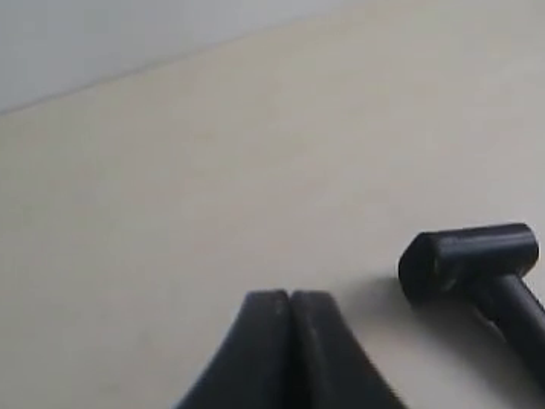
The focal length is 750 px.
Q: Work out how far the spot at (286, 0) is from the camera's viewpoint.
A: 769 millimeters
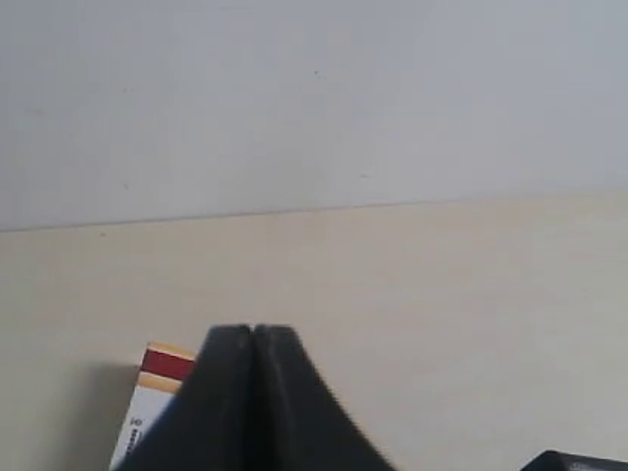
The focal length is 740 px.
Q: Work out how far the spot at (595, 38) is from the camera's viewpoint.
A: 749 millimeters
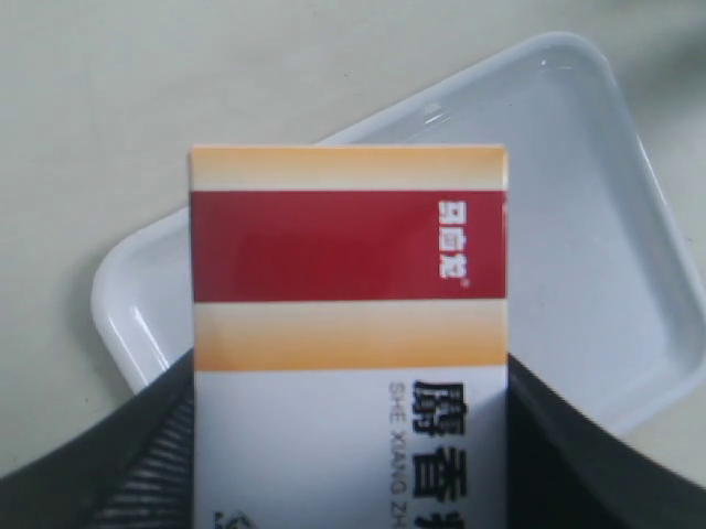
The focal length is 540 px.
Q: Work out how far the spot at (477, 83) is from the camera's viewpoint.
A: 257 millimeters
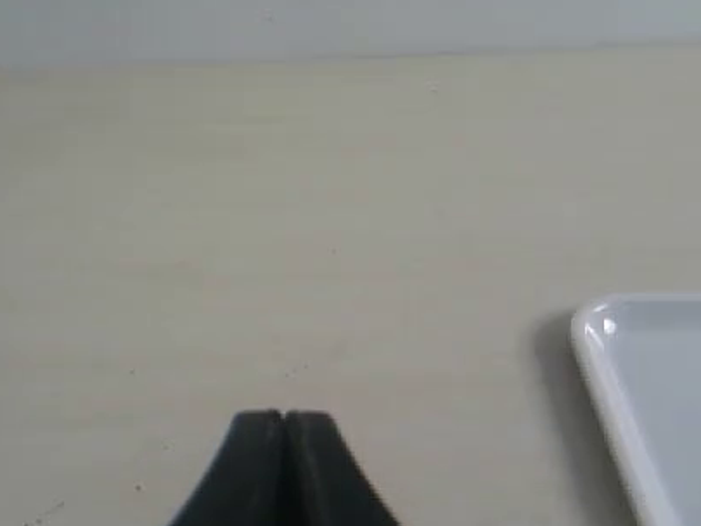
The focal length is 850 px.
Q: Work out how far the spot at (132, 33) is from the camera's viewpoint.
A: 634 millimeters
